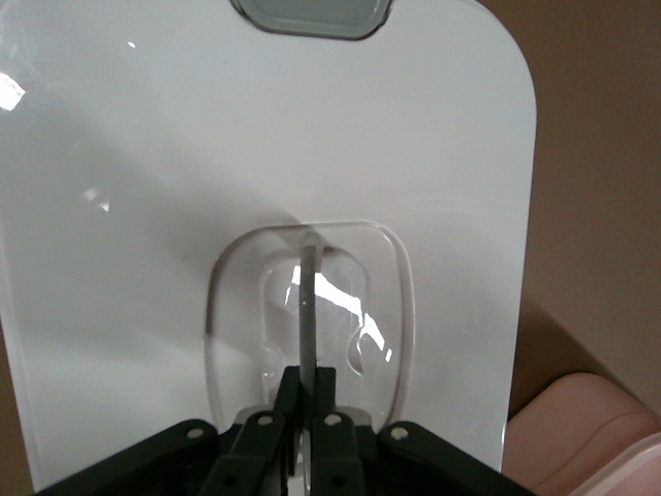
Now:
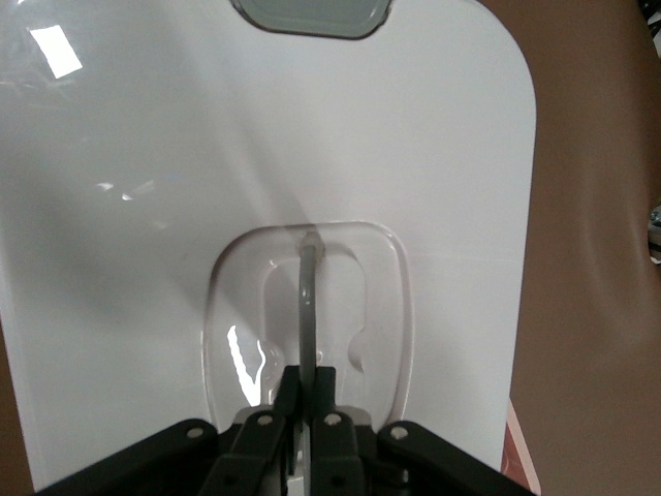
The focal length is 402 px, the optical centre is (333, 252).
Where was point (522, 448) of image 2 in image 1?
out of view
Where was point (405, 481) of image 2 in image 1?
on the gripper
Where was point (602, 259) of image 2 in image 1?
out of view
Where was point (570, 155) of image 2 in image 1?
out of view
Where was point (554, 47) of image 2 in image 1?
[648, 88]
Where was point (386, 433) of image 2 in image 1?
on the gripper
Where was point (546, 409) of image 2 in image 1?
out of view
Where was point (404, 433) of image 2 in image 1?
on the gripper
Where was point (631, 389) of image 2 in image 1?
out of view
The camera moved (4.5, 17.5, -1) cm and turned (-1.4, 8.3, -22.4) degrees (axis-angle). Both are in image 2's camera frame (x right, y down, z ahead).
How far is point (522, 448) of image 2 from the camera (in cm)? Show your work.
Match in image 1: out of view, so can't triangulate
Depth ≈ 43.2 cm
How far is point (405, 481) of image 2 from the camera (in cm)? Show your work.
Match in image 1: it moves with the camera, so can't triangulate
Depth ≈ 10.5 cm
